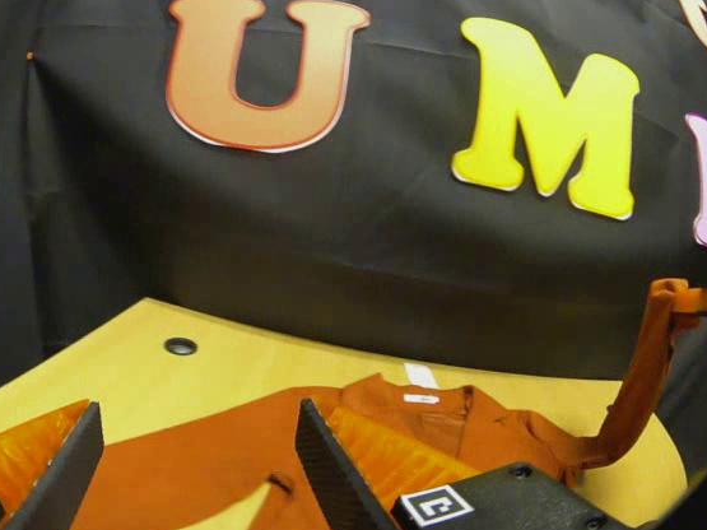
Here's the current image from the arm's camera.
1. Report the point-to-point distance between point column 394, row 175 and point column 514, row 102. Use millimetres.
about 238 millimetres
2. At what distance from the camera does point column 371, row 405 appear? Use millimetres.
about 550 millimetres
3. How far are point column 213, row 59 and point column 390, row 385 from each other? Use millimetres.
about 646 millimetres
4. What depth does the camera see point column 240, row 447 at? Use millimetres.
about 394 millimetres
